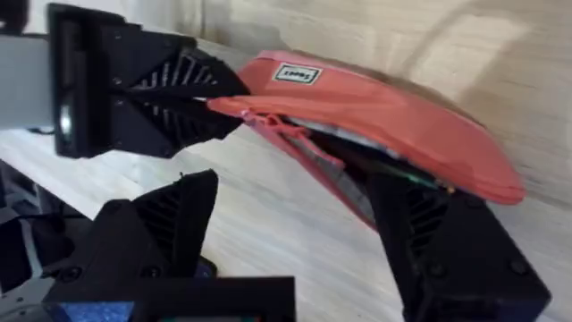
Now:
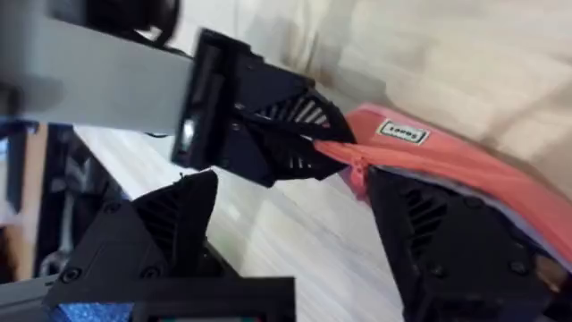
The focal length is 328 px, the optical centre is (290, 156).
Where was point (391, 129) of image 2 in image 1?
[286, 73]
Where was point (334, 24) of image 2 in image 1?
out of view
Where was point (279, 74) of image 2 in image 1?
[149, 38]
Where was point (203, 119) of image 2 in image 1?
[76, 102]
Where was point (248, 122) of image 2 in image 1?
[132, 95]
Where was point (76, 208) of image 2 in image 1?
[35, 234]
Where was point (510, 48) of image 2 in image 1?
out of view
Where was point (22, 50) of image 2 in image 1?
out of view
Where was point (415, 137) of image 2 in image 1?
[307, 77]
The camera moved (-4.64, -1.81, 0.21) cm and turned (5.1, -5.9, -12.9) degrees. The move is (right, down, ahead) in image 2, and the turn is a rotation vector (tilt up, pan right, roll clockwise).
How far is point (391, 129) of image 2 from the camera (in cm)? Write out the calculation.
In image 1: (286, 73)
Lens distortion: small
Without the rotation = (286, 73) rotated by (-5.1, 5.9, 12.9) degrees = (335, 108)
Disparity in x = 335 - 391 = -56 px
Pixels from centre = 335 - 290 = 45 px
Depth = (focal length × move right - pixels from centre × move ahead) / disparity = (328 × (-4.64) - 45 × 0.21) / (-56) = (-1521.92 - 9.45) / (-56) = -1531.37 / (-56) = 27.3 cm
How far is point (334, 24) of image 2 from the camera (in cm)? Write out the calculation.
In image 1: out of view, so can't triangulate
Depth by eye ≈ 33.3 cm
